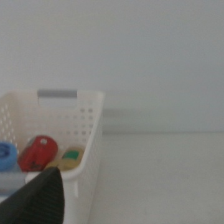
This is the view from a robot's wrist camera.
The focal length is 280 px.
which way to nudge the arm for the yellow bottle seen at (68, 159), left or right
Left
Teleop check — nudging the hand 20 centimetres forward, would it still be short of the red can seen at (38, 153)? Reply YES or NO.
YES
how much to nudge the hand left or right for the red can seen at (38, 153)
17.2 centimetres to the left
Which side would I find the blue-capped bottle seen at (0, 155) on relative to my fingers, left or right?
Left
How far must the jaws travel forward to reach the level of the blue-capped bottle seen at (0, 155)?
16.5 centimetres
